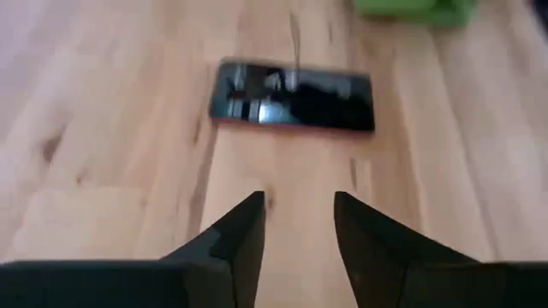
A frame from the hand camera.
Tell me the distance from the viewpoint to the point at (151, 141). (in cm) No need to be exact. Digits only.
24

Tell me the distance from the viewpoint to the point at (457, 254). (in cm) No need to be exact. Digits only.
6

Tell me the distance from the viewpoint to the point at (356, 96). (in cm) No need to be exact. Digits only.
27

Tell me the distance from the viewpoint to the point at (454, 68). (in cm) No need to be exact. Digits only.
30

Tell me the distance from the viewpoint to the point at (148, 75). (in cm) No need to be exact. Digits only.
27

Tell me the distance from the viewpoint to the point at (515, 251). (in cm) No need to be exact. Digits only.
21

